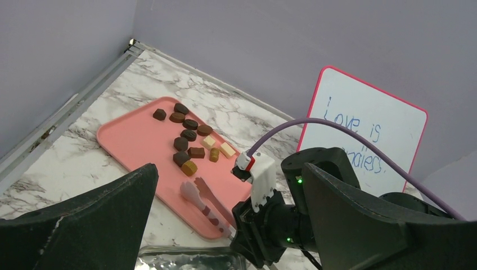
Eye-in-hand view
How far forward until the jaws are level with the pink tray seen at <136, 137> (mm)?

Close to 236 mm.

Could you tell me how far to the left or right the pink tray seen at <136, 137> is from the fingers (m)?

Best guess: 0.202 m left.

